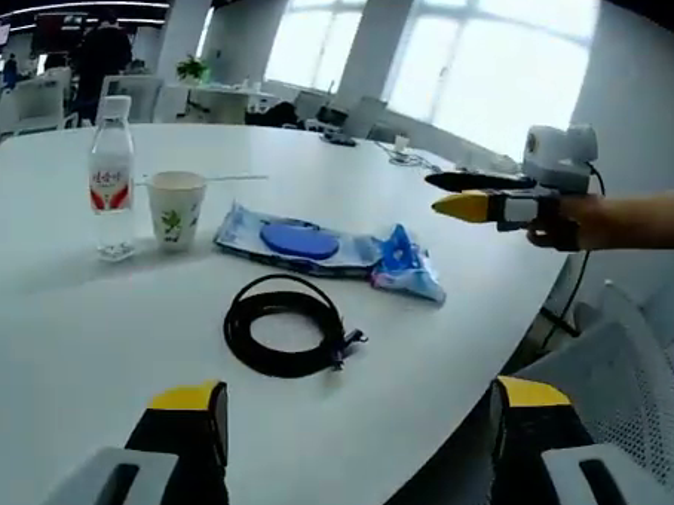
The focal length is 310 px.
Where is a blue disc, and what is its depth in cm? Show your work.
Location: (294, 241)
Opposite edges: (260, 234), (337, 248)
Apparent size = √((337 - 260)² + (248 - 234)²) = 78 px
Real size ≈ 10.7 cm
Distance from the camera = focal length · real size / apparent size = 310 · 10.7 / 78 = 42.5 cm
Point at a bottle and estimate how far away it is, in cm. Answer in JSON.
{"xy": [113, 149], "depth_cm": 23.1}
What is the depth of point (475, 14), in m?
1.965
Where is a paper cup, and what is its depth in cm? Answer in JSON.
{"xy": [175, 193], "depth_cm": 29.9}
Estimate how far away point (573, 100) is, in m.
1.658
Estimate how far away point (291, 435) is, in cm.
19.3
